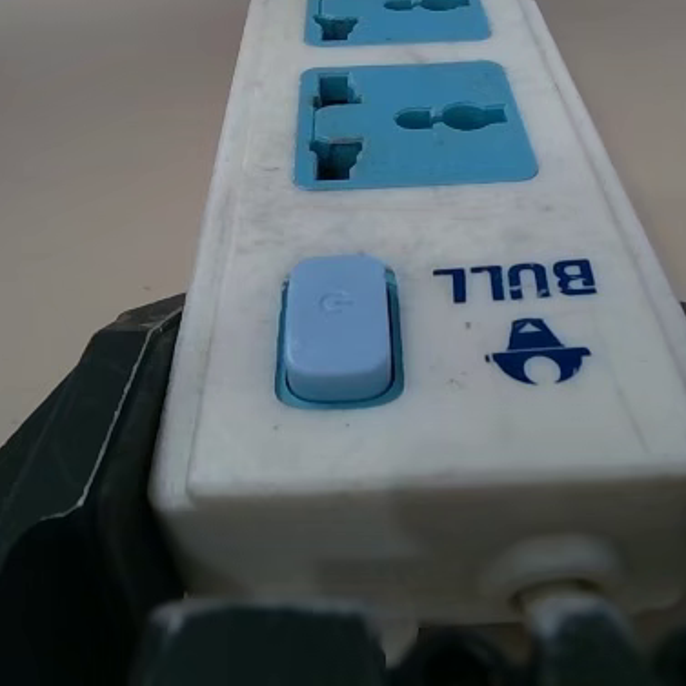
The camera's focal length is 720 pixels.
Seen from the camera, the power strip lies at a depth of 6.6 centimetres.
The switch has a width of 1.0 centimetres.
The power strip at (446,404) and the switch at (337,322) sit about 1.3 centimetres from each other.
